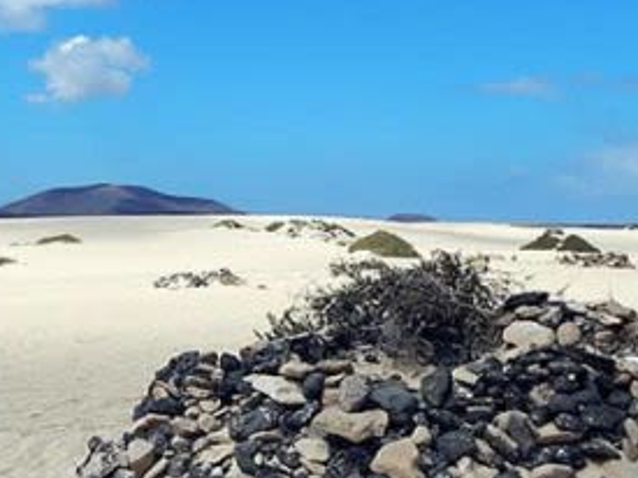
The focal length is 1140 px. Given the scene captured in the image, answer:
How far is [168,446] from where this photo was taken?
30.8ft

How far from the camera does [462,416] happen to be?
29.8ft

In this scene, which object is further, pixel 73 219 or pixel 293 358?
pixel 73 219

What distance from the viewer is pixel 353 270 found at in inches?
522

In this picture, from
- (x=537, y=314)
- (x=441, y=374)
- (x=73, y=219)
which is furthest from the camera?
(x=73, y=219)

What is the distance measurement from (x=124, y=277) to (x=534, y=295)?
19807 millimetres

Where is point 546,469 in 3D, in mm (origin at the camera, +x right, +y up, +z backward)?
(1526, -1599, -8522)

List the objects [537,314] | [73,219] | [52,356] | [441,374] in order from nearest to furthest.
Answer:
[441,374] < [537,314] < [52,356] < [73,219]

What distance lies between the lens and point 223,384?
33.5 feet

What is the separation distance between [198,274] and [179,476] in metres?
19.5

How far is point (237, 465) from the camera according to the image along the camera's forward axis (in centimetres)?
890

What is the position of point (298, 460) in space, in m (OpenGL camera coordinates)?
(-0.18, -1.67, -8.81)

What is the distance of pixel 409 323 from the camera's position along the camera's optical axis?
10.7 metres

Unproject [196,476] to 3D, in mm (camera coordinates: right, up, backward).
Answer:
(-966, -1848, -8928)

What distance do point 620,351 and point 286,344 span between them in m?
2.82

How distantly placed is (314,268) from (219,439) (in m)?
23.6

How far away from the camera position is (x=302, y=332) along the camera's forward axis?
11736 millimetres

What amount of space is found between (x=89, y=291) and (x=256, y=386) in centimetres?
1704

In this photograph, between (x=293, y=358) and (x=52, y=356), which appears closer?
(x=293, y=358)

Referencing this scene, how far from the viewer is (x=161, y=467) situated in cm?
915

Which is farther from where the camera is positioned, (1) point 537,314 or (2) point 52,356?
(2) point 52,356

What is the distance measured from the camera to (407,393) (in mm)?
9092

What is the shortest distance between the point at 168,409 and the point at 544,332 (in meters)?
3.30
